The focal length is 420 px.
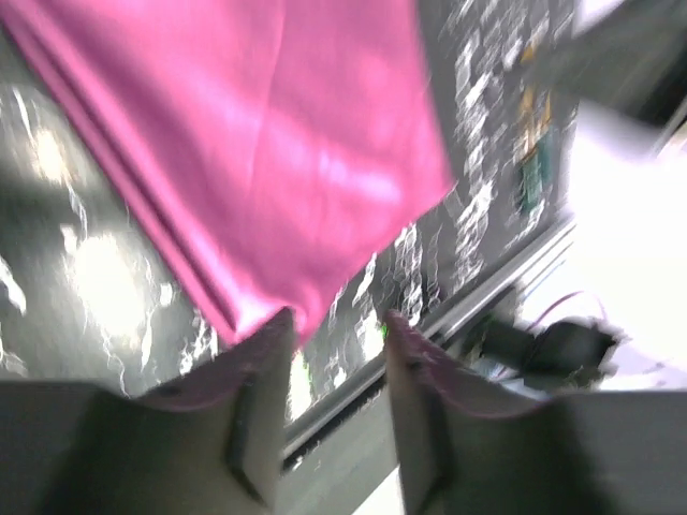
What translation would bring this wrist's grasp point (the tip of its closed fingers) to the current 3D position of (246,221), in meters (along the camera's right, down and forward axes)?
(-0.059, -0.044, 0.110)

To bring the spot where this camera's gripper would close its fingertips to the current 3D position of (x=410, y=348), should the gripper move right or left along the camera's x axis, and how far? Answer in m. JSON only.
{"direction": "right", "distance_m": 0.018}

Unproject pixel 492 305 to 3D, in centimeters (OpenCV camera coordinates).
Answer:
(19.1, 5.7, 54.4)

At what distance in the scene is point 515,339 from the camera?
19.41 inches

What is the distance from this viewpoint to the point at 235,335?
0.841ft

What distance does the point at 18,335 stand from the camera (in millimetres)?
192

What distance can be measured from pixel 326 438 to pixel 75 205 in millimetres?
278

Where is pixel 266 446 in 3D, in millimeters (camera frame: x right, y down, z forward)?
(-20, 48, 109)

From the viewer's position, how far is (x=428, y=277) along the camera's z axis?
42.9 centimetres

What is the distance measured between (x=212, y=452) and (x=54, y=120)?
0.605 ft

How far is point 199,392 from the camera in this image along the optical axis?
0.07 metres

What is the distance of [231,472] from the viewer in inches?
2.93

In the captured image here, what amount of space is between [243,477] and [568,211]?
0.72m

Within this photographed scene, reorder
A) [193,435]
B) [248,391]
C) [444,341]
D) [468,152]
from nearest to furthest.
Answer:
[193,435] < [248,391] < [468,152] < [444,341]

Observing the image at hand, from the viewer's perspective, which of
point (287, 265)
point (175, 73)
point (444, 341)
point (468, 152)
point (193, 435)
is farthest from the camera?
point (444, 341)

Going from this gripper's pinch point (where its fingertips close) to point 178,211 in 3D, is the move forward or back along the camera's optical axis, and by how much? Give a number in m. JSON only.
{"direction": "forward", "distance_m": 0.079}

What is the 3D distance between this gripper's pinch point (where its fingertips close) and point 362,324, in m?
0.23

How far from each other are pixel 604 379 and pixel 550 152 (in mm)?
304

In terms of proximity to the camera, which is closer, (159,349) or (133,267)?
(133,267)

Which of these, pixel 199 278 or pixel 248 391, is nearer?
pixel 248 391

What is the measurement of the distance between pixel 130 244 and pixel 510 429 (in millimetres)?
217

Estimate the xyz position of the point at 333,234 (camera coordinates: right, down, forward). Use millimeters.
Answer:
(-9, -20, 315)

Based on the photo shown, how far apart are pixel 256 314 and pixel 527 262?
18.75 inches

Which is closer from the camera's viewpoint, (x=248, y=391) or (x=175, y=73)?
(x=248, y=391)

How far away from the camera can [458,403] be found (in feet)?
0.22

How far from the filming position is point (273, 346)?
0.375 ft

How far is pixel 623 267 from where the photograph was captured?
2.247 feet
